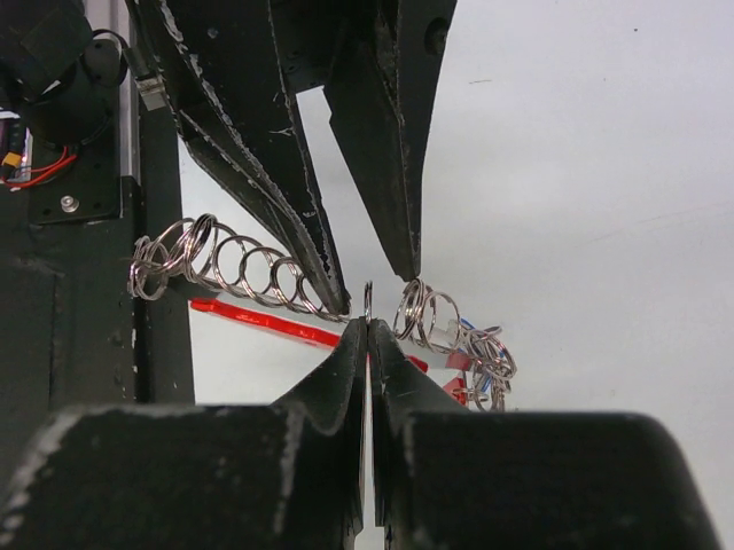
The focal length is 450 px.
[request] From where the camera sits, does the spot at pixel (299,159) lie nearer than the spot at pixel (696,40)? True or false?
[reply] true
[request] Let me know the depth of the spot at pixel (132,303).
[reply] 36.3 centimetres
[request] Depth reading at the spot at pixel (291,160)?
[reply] 12.2 centimetres
